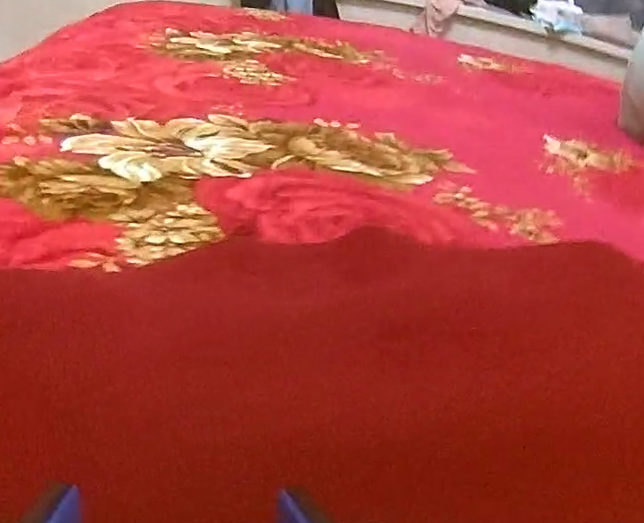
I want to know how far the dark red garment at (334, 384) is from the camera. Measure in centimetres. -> The estimated depth of the dark red garment at (334, 384) from the camera is 31.4 centimetres.
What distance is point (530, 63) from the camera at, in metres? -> Point (530, 63) is at a depth of 1.590 metres.
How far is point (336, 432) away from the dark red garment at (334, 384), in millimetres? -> The direct distance between point (336, 432) and the dark red garment at (334, 384) works out to 32 millimetres.
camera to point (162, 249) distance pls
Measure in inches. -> The distance between the lens and point (162, 249) is 18.7 inches.
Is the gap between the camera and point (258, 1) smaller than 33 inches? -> No.
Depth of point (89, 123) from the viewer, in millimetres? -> Point (89, 123) appears at a camera distance of 684 millimetres.
